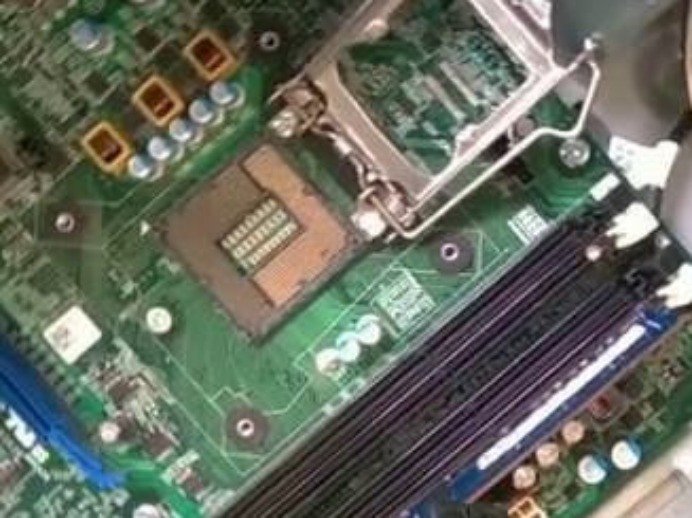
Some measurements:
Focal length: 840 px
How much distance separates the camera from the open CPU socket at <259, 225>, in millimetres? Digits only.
231

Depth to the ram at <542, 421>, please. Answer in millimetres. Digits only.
199

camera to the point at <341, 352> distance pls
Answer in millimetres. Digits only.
223

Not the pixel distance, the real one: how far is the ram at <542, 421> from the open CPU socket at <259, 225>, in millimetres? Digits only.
92

